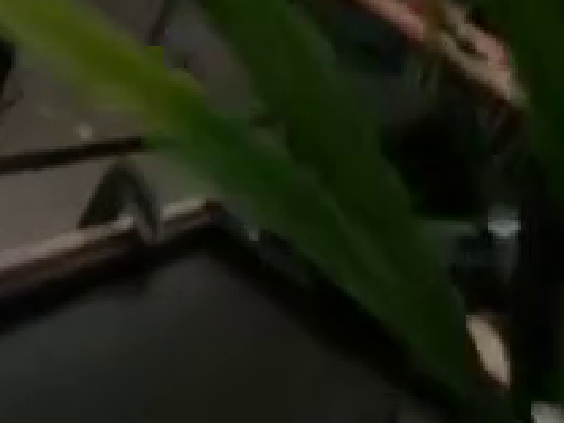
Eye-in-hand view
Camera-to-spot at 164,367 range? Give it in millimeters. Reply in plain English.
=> In camera coordinates, the spot at 164,367 has a depth of 542 mm.
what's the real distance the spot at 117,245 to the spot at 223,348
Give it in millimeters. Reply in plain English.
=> The spot at 117,245 and the spot at 223,348 are 102 mm apart.
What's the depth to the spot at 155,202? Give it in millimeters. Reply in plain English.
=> The camera's distance to the spot at 155,202 comes out to 657 mm.
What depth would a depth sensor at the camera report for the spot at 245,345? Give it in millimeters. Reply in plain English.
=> The spot at 245,345 has a depth from the camera of 601 mm.
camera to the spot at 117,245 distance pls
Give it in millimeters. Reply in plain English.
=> The camera is separated from the spot at 117,245 by 622 mm.
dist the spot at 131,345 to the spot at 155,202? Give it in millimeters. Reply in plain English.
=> The segment joining the spot at 131,345 and the spot at 155,202 has a length of 140 mm.
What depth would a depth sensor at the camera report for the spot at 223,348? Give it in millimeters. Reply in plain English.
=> The camera's distance to the spot at 223,348 comes out to 586 mm.
